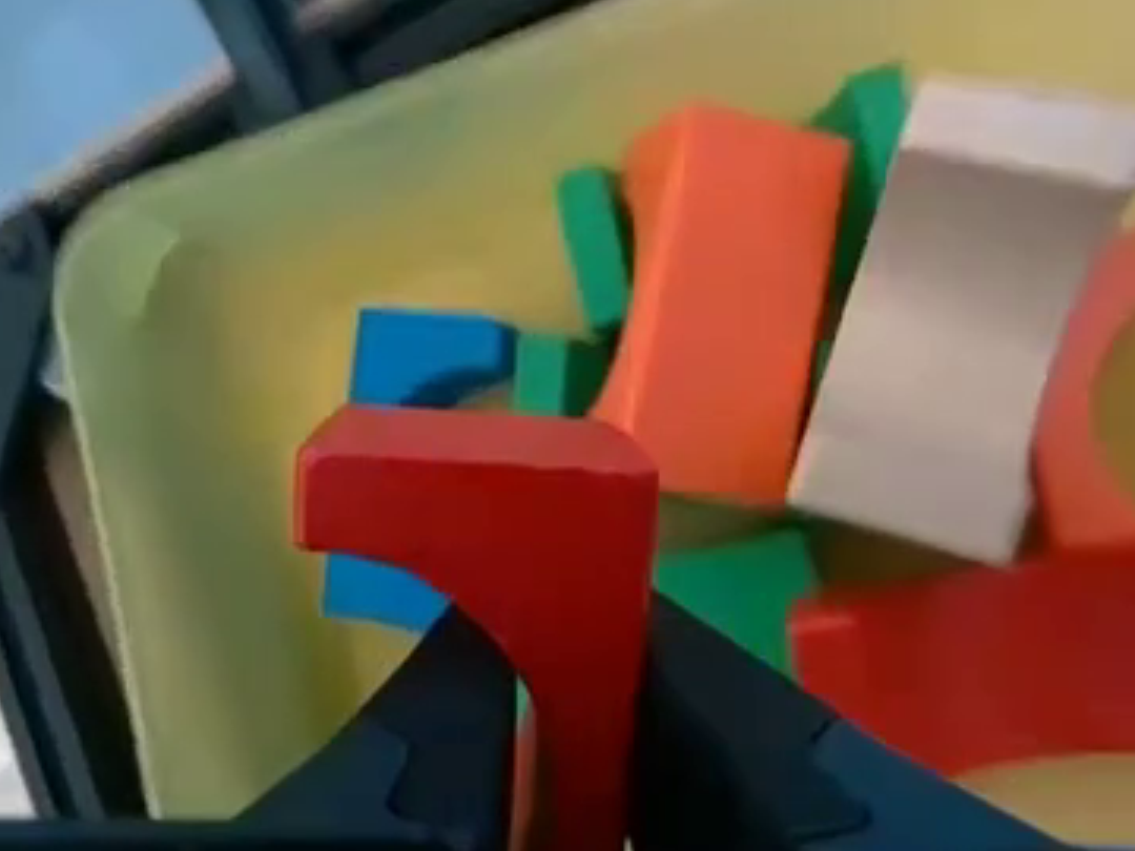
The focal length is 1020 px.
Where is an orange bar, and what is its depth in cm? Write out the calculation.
Location: (733, 285)
Edges: (687, 496), (745, 119)
Size in the image = √((745 − 687)² + (496 − 119)²) = 381 px
Actual size ≈ 6.1 cm
Depth = focal length × actual size ÷ size in the image = 1020 × 6.1 ÷ 381 = 16.3 cm
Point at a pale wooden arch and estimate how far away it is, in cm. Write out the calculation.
Location: (966, 297)
Edges: (902, 538), (1039, 89)
Size in the image = √((1039 − 902)² + (538 − 89)²) = 469 px
Actual size ≈ 6.2 cm
Depth = focal length × actual size ÷ size in the image = 1020 × 6.2 ÷ 469 = 13.5 cm
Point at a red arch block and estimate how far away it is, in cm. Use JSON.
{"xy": [496, 518], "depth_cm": 8.4}
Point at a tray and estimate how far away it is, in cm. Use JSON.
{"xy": [212, 297], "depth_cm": 21.6}
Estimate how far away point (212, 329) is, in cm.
21.9
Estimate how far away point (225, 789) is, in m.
0.186
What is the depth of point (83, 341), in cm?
18.6
